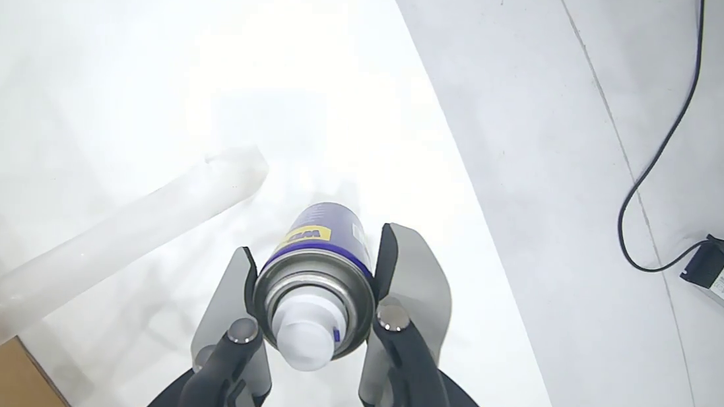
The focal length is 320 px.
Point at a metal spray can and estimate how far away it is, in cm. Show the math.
Position in the image: (315, 299)
Opposite edges: (253, 292), (372, 280)
Apparent size = sqrt((372 - 253)^2 + (292 - 280)^2) = 120 px
True size: about 3.8 cm
Depth = focal length * true size / apparent size = 320 * 3.8 / 120 = 10.1 cm
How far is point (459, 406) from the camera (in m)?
0.073
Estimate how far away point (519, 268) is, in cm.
79.2
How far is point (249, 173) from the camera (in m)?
0.214
